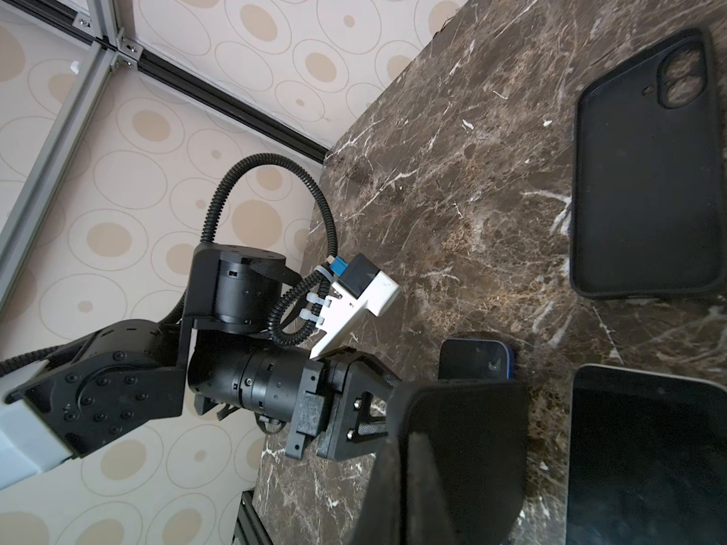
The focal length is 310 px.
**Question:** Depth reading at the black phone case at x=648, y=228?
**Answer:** 17.9 cm

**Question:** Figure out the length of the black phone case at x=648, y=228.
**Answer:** 15.2 cm

